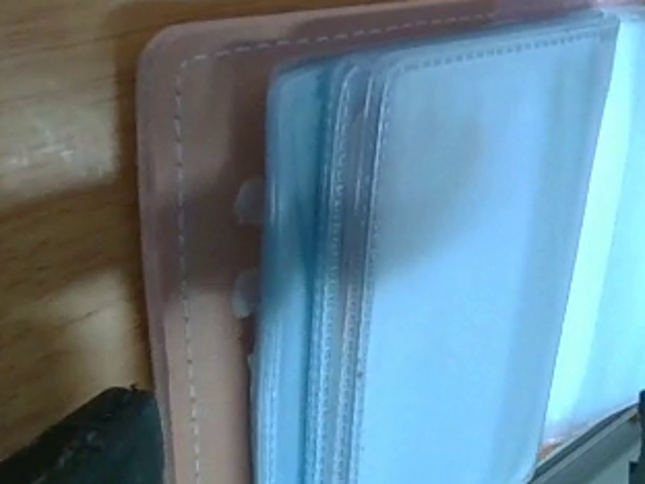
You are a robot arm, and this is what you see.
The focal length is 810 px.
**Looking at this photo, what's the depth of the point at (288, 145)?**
about 9.9cm

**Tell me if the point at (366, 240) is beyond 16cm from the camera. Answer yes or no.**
no

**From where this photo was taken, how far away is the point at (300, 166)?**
about 10.1cm

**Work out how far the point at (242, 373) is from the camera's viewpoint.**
about 11.7cm

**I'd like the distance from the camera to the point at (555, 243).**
about 14.0cm

